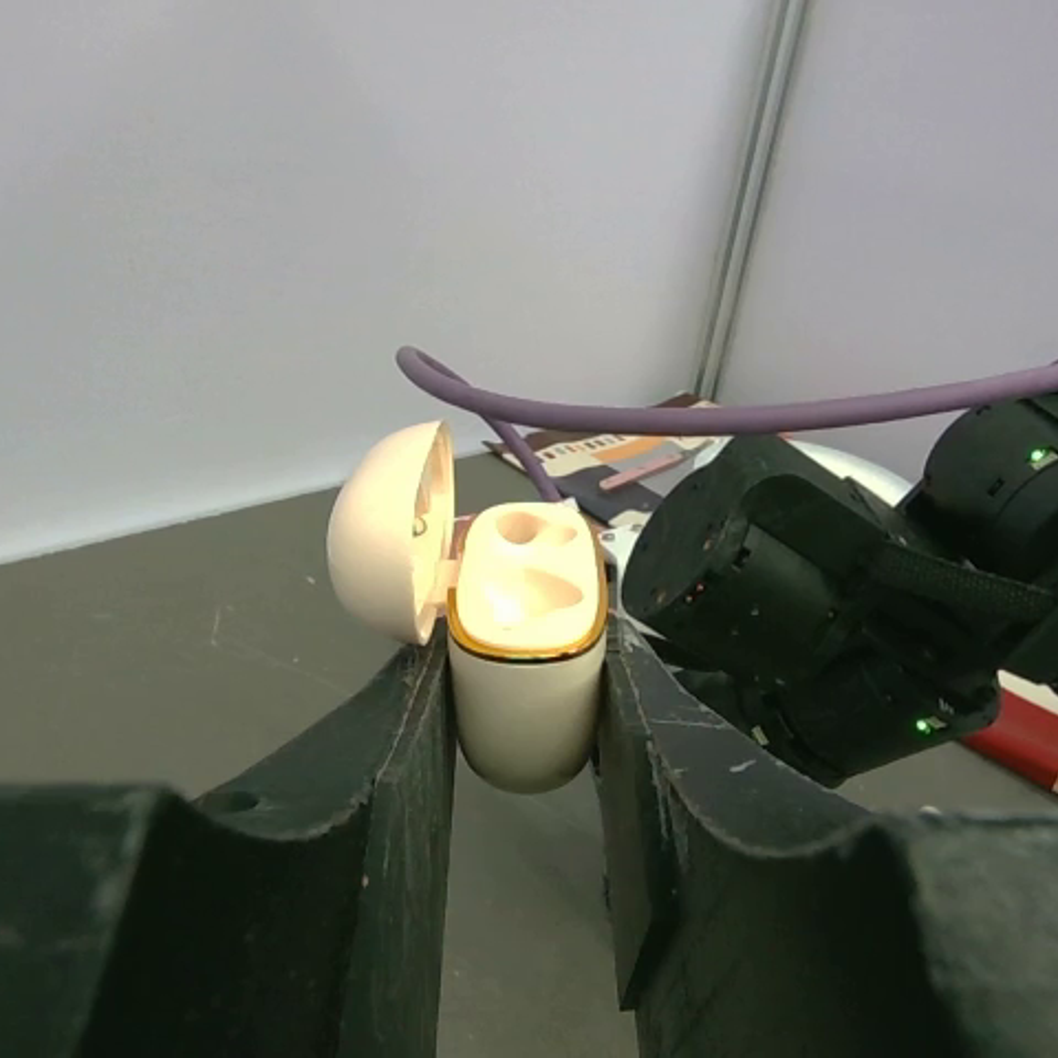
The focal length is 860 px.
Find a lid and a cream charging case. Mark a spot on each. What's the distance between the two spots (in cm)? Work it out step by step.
Lid: at (391, 519), depth ≈ 11.1 cm
Cream charging case: at (523, 596), depth ≈ 12.1 cm
Difference across the image ≈ 2.0 cm
Depth difference = 12.1 - 11.1 = 1.0 cm
Total distance = sqrt(difference across the image^2 + depth difference^2) = sqrt(2.0^2 + 1.0^2) = 2.2 cm
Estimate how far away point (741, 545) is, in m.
0.25
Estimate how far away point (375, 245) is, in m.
0.70
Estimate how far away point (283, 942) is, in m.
0.05
